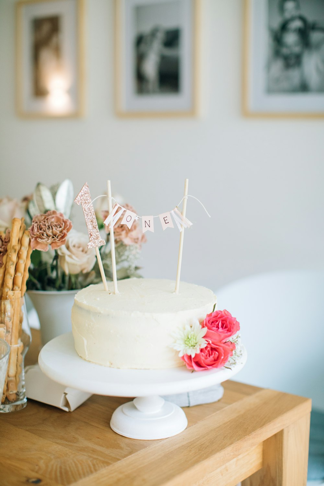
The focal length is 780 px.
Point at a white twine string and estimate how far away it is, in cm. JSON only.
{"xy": [154, 216], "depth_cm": 108.1}
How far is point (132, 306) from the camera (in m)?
1.071
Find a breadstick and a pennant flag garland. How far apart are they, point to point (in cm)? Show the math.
Breadstick: pixel (14, 333), depth ≈ 118.0 cm
Pennant flag garland: pixel (147, 219), depth ≈ 113.0 cm
Gap in the image plane ≈ 26.6 cm
Depth gap = 118.0 − 113.0 = 5.0 cm
Total distance = √(gap in the image plane² + depth gap²) = √(26.6² + 5.0²) = 27.1 cm
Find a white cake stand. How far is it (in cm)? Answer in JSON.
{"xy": [132, 385], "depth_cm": 100.9}
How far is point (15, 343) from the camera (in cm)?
118.2
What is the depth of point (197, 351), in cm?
104.7
